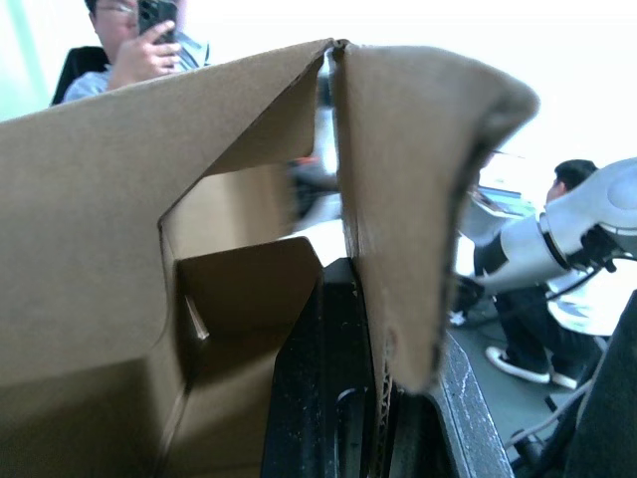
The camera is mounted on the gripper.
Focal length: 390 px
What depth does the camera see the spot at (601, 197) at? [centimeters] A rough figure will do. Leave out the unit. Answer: 31
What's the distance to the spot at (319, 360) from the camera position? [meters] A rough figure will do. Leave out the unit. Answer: 0.06
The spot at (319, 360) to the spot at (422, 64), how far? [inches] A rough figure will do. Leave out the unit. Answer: 2
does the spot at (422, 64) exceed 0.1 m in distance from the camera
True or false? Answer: False
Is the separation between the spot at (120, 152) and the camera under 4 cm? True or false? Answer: False
